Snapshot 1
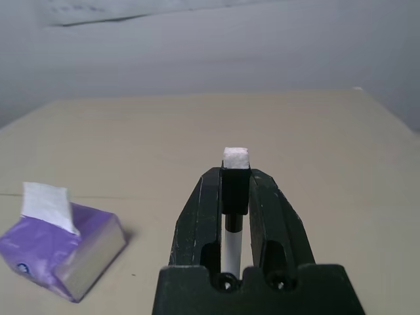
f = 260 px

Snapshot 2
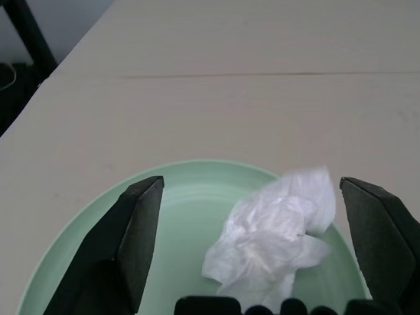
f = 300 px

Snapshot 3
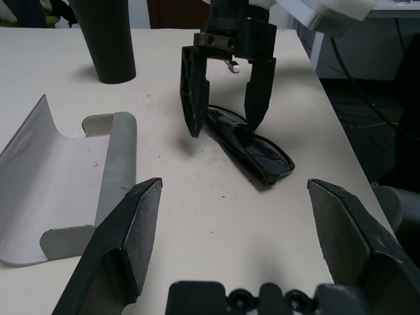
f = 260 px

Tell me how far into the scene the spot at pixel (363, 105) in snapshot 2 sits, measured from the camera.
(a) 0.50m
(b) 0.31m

(b) 0.31m

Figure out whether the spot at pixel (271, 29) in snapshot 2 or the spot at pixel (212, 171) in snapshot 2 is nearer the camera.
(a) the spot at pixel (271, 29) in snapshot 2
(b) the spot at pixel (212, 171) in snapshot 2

(b) the spot at pixel (212, 171) in snapshot 2

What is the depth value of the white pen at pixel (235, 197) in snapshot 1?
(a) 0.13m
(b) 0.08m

(a) 0.13m

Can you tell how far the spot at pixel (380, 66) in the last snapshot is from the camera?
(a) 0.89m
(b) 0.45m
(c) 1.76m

(c) 1.76m

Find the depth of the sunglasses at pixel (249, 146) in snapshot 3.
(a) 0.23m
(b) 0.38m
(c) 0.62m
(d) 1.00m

(a) 0.23m

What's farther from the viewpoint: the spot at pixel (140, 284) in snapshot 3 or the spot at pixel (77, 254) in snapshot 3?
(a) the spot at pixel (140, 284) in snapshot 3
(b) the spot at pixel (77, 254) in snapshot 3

(b) the spot at pixel (77, 254) in snapshot 3

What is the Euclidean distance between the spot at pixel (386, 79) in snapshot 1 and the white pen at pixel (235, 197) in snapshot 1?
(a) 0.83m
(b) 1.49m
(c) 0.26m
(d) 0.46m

(b) 1.49m

